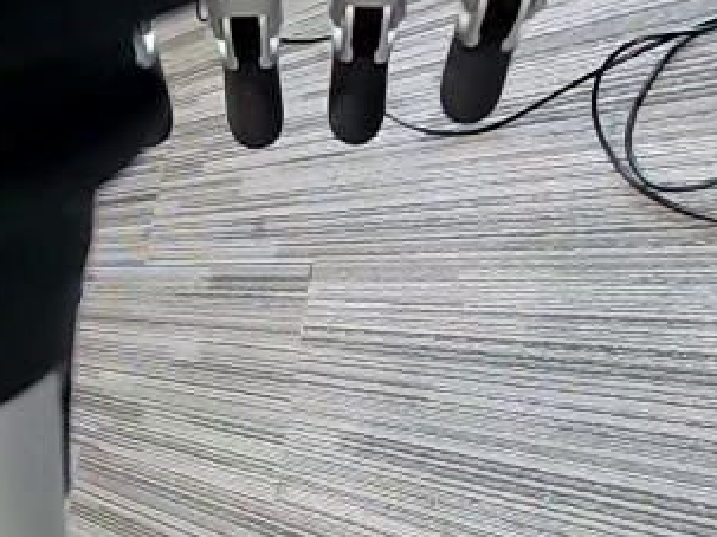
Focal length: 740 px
How far is point (278, 237) from where the picture was taken in millimeters? Digits only.
1005
distance from camera to point (493, 100) in millimeters? Digits only.
193
Which is closest to the camera between point (696, 483) and point (285, 183)?
point (696, 483)
Q: distance between point (278, 237) and point (696, 483) in millimeters? Digits only.
551
Taking depth into account, what's the distance between point (285, 183) and point (263, 318) in millimeters? Digits only.
187
Let me know the depth of point (677, 76). Answer in millimeters. Digits only.
744
Compare point (689, 249) with point (263, 318): which one is closer to the camera?
point (689, 249)
Estimate the distance that separates point (689, 249) and point (677, 76). Answer in millimeters. Digits only.
161
